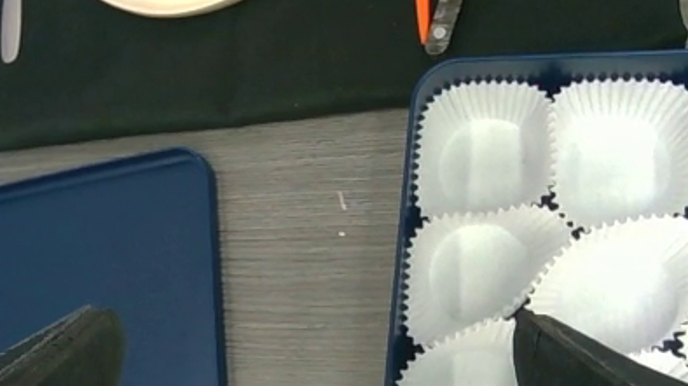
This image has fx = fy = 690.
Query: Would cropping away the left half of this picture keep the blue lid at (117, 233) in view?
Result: No.
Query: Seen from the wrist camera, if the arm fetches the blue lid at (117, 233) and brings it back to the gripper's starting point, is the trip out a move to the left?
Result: Yes.
